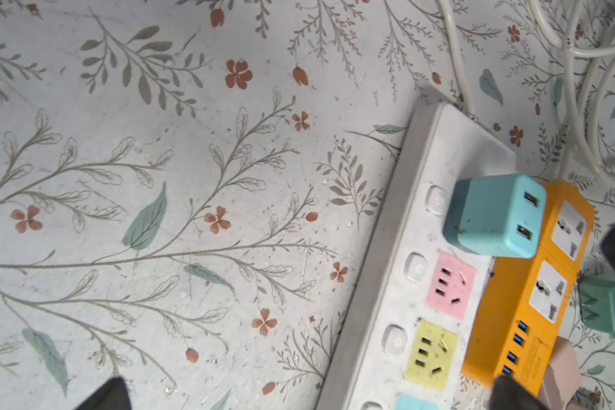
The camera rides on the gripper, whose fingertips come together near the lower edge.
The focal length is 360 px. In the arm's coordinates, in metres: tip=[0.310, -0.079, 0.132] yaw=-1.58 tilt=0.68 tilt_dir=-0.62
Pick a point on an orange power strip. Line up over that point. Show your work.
Orange power strip: pixel (529, 288)
Spot straight below the gripper: (217, 301)
Error right in the image ≈ 0.216 m
Error up in the image ≈ -0.006 m (as if seen from straight overhead; perspective puts the point's pixel above the landing spot)
Image right, in the arm's axes = (cos(yaw), sin(yaw)) = (cos(-1.58), sin(-1.58)) = (-0.009, -1.000)
Image up, in the arm's axes = (-sin(yaw), cos(yaw)) = (1.000, -0.009)
Move = error right · image right + error up · image up = 0.216 · (-0.009, -1.000) + (-0.006) · (1.000, -0.009) = (-0.008, -0.216) m
Goal = tip + move = (0.310, -0.079) + (-0.008, -0.216) = (0.302, -0.295) m
Distance to move = √((-0.008)² + (-0.216)²) = 0.216 m
Lined up before the move (within 0.02 m)? 0.216 ≥ 0.02, so no
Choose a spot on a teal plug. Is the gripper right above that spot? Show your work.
Teal plug: pixel (497, 207)
Spot straight below the gripper: (217, 301)
Error right in the image ≈ 0.140 m
Error up in the image ≈ 0.047 m
Image right, in the arm's axes = (cos(yaw), sin(yaw)) = (cos(-1.58), sin(-1.58)) = (-0.009, -1.000)
Image up, in the arm's axes = (-sin(yaw), cos(yaw)) = (1.000, -0.009)
Move = error right · image right + error up · image up = 0.140 · (-0.009, -1.000) + 0.047 · (1.000, -0.009) = (0.046, -0.140) m
Goal = tip + move = (0.310, -0.079) + (0.046, -0.140) = (0.356, -0.219) m
Distance to move = √(0.046² + (-0.140)²) = 0.147 m
Lined up (within 0.02 m)? 0.147 ≥ 0.02, so no
